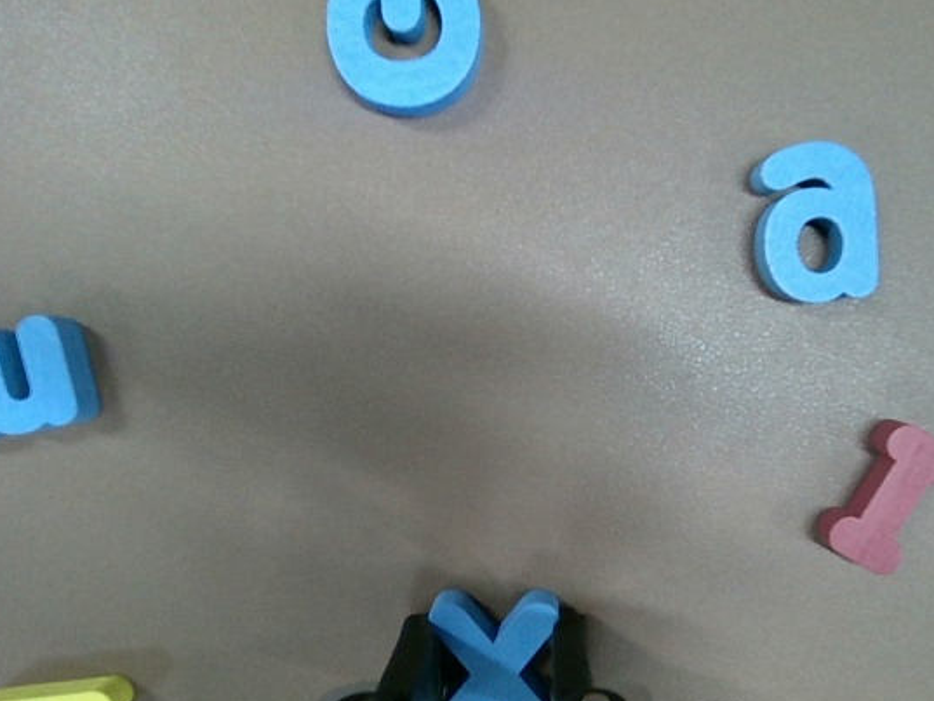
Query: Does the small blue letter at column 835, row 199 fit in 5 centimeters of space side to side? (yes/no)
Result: Yes
